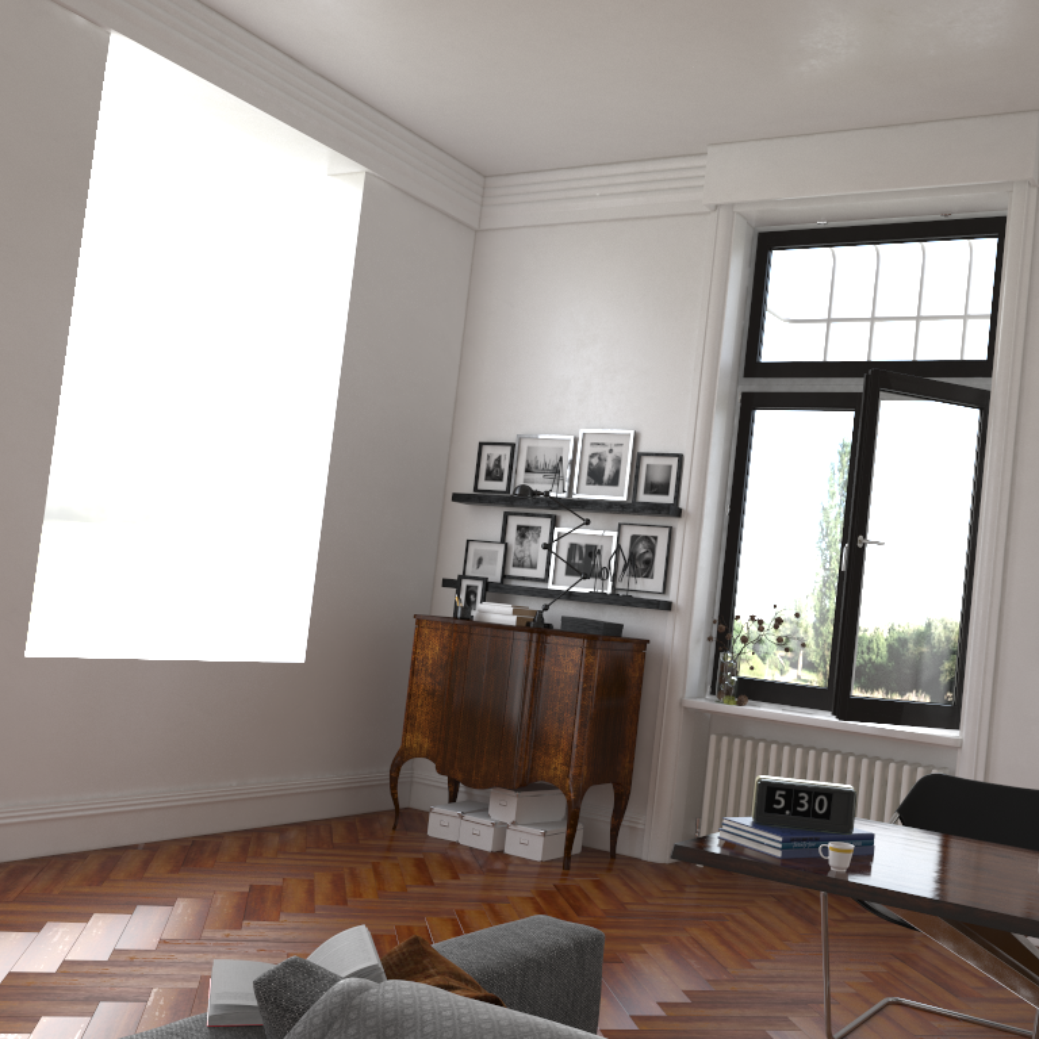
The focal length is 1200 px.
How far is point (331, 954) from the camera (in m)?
1.930
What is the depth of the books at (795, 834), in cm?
331.2
